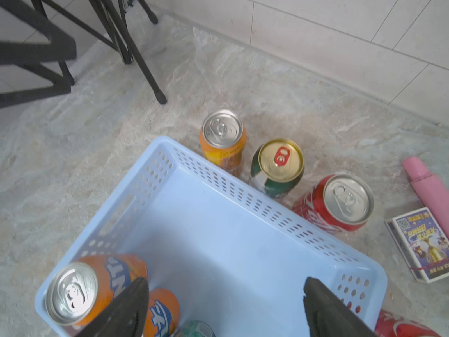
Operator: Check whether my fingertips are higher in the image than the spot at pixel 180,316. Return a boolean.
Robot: True.
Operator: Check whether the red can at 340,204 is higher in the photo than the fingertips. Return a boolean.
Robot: True.
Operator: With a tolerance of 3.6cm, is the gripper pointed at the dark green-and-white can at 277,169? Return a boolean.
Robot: False
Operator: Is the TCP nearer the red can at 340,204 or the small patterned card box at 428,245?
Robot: The closer one is the red can.
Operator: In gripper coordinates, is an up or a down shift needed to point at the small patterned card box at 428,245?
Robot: You'd move down.
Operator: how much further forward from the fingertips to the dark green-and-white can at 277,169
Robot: About 14.8cm, forward only.
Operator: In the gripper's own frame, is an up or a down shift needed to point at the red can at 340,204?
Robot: Move the gripper down.
